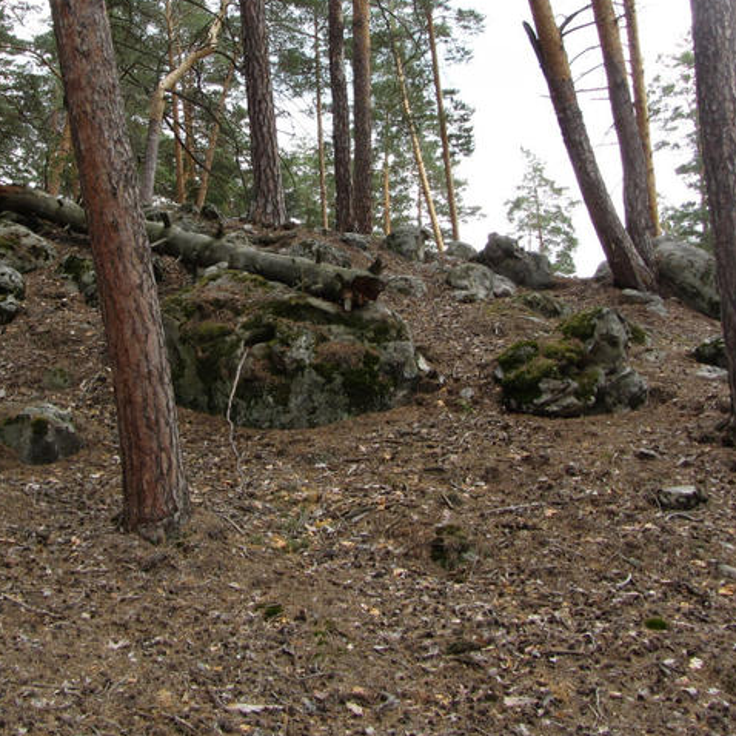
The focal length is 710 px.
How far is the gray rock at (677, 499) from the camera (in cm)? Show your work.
Opposite edges: (654, 499), (707, 499)
True size ≈ 30.7 cm
Apparent size = 707 - 654 = 53 px
Distance from the camera = focal length * true size / apparent size = 710 * 30.7 / 53 = 411.3 cm
